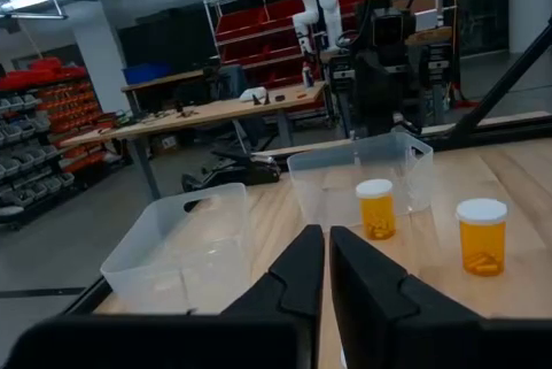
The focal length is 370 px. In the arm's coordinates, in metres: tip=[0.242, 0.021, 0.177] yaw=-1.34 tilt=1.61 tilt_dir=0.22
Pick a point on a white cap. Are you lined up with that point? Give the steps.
White cap: at (482, 212)
Where the gripper would land if lowered straight down: below the picture
Error right in the picture ≈ 0.150 m
Error up in the picture ≈ 0.237 m
Picture right, in the arm's axes = (cos(yaw), sin(yaw)) = (cos(-1.34), sin(-1.34)) = (0.229, -0.973)
Picture up, in the arm's axes = (-sin(yaw), cos(yaw)) = (0.973, 0.229)
Move = error right × picture right + error up × picture up = 0.150 × (0.229, -0.973) + 0.237 × (0.973, 0.229) = (0.265, -0.092) m
Target = tip + move = (0.242, 0.021) + (0.265, -0.092) = (0.507, -0.071) m
Distance to move = √(0.265² + (-0.092)²) = 0.281 m
Lined up (within 0.02 m)? 0.281 ≥ 0.02, so no
